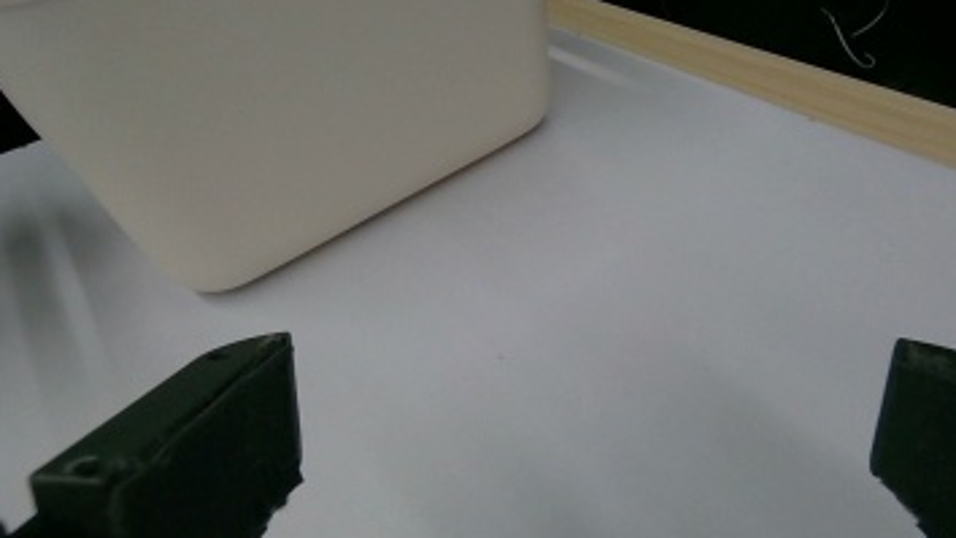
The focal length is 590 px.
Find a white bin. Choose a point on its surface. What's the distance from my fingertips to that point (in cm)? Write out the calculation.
Where the fingertips would meet: at (572, 342), depth ≈ 11.2 cm
White bin: at (255, 109), depth ≈ 24.7 cm
Ahead = object depth − fingertip depth = 24.7 − 11.2 = 13.5 cm
Right of the fingertips ≈ -12.3 cm
Down from the fingertips ≈ -9.0 cm
Total distance = √(ahead² + right² + down²) = √(13.5² + (-12.3)² + (-9.0)²) = 20.4 cm
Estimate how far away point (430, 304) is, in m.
0.280
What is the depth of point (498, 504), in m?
0.208
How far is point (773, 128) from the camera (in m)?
0.336
